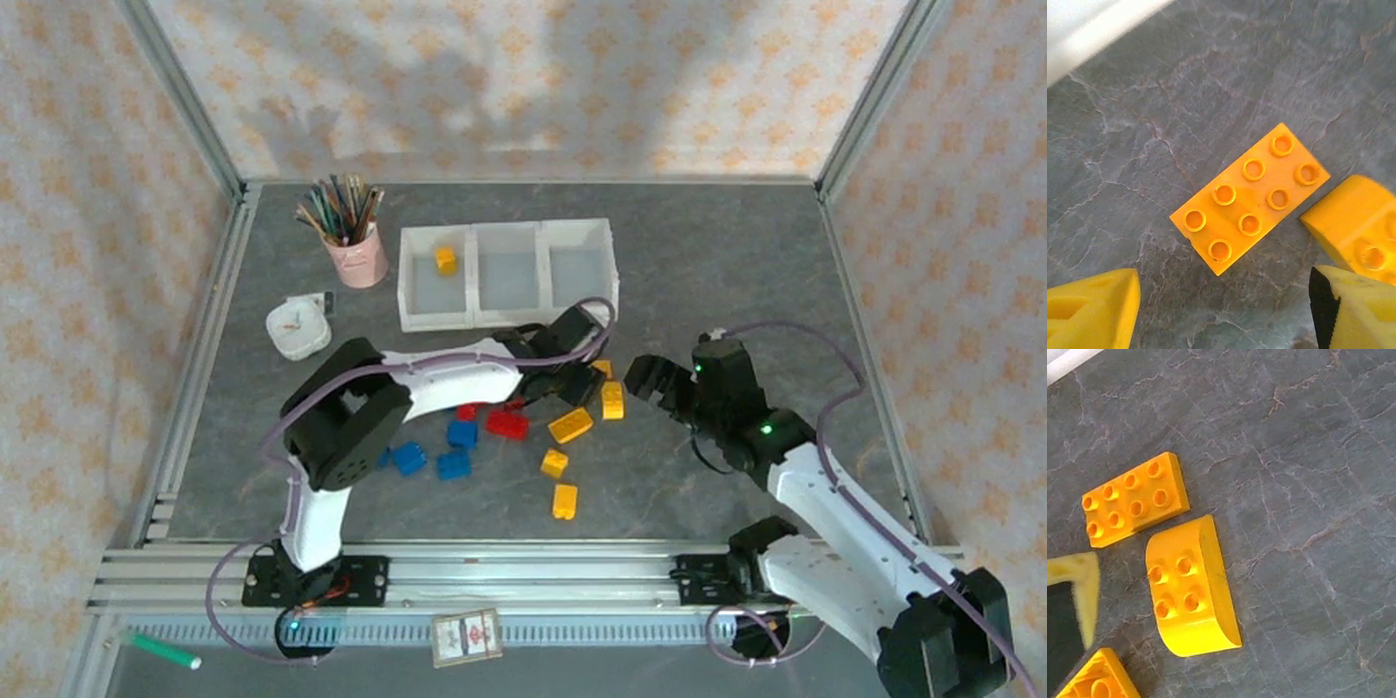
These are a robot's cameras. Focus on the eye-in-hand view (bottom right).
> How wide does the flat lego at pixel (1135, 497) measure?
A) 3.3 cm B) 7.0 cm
A)
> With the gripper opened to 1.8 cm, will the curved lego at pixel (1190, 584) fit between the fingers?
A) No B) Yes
A)
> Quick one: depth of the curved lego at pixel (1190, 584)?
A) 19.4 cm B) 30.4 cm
A)
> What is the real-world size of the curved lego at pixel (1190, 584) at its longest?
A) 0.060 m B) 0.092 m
A)
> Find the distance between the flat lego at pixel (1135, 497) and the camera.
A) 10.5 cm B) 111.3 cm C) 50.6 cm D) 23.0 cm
D)
